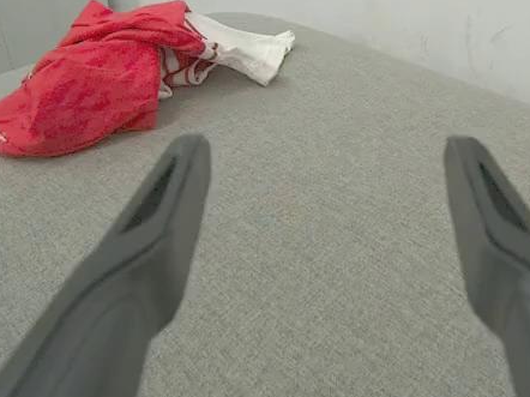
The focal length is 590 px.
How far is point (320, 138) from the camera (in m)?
0.397
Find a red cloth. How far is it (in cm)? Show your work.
Pixel: (85, 95)
Edges: (56, 48), (127, 130)
Size in the image = sqrt((127 - 56)**2 + (130 - 48)**2) = 108 px
Real size ~ 7.6 cm
Distance = focal length * real size / size in the image = 590 * 7.6 / 108 = 41.5 cm
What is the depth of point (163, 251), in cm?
8.6
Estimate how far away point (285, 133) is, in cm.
40.3
